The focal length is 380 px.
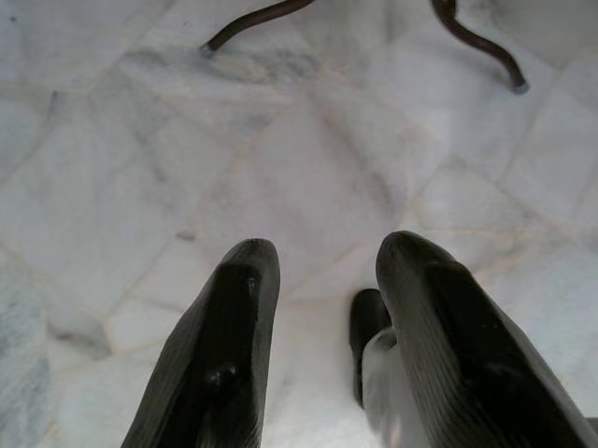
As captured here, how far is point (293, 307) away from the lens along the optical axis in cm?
67.5

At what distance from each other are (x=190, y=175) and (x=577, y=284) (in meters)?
0.752

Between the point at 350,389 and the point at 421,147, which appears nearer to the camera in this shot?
the point at 350,389

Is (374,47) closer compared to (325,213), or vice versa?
(325,213)

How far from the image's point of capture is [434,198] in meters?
0.721

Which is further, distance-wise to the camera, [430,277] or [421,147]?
[421,147]

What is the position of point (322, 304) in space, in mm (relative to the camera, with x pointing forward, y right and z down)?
(677, 41, 151)

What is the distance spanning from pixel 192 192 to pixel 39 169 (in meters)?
0.314

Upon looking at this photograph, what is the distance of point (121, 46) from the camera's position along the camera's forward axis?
81.5 centimetres

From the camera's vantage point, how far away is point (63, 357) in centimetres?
65.7

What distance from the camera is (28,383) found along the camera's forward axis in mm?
649

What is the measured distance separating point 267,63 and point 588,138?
2.263 ft

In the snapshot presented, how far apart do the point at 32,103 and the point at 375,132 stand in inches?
28.33

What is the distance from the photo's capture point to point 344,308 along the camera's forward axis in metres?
0.676

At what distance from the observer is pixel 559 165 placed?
759 millimetres

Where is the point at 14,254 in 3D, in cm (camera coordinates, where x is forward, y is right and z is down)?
(69.0, -52.3, 6.3)

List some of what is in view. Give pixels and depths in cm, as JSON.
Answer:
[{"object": "marble floor", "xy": [309, 176], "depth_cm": 72.3}]

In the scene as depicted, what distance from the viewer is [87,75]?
80.4cm
